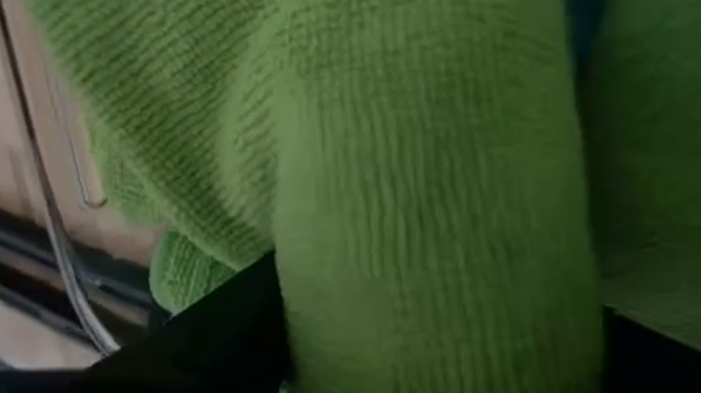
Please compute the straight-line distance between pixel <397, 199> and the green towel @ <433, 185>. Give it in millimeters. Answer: 5 millimeters.
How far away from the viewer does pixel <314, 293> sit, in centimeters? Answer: 7.7 centimeters.
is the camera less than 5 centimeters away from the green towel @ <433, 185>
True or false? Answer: False.
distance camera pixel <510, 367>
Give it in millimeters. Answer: 70 millimeters.
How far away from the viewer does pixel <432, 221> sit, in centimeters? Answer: 7.2 centimeters.
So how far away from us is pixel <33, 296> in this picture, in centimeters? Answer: 35.5 centimeters.
